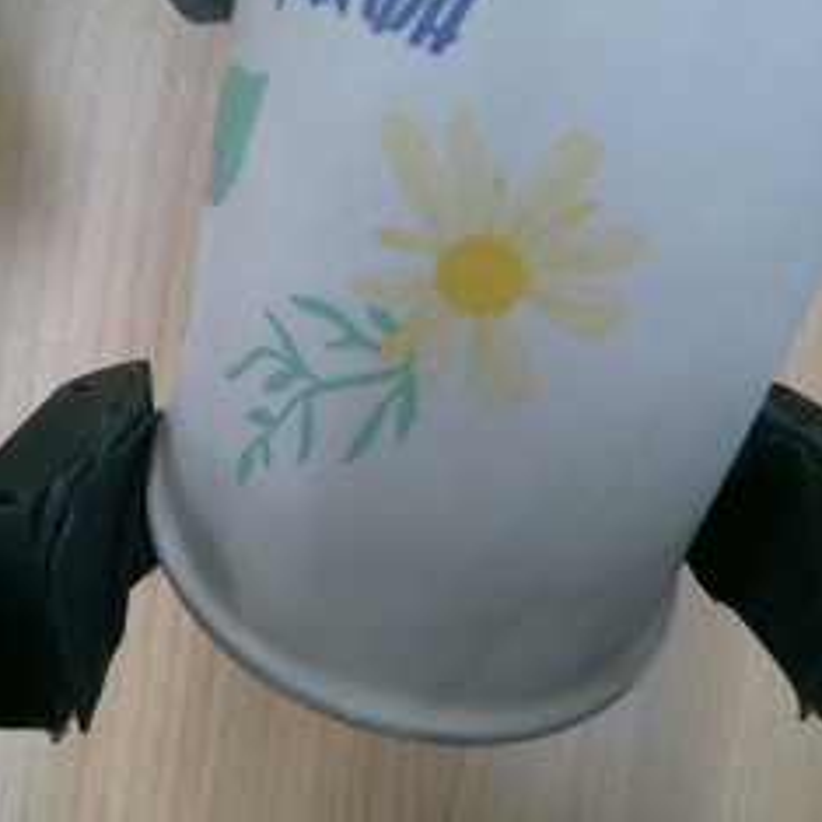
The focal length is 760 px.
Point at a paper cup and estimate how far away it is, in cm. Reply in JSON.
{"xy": [543, 173], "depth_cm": 4.8}
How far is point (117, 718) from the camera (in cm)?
16.3
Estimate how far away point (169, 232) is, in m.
0.167
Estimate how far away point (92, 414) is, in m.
0.082
